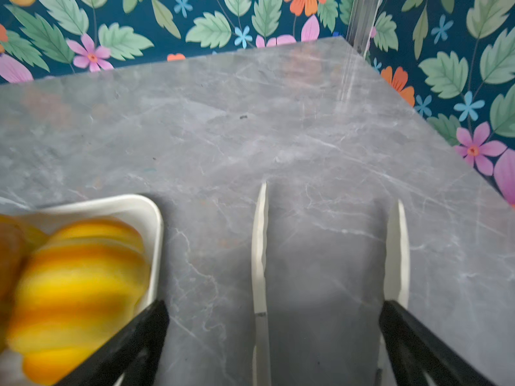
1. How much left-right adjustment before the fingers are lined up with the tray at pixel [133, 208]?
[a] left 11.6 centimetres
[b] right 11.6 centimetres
[a] left 11.6 centimetres
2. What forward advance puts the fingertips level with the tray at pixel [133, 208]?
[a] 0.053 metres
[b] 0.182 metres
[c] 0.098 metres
[c] 0.098 metres
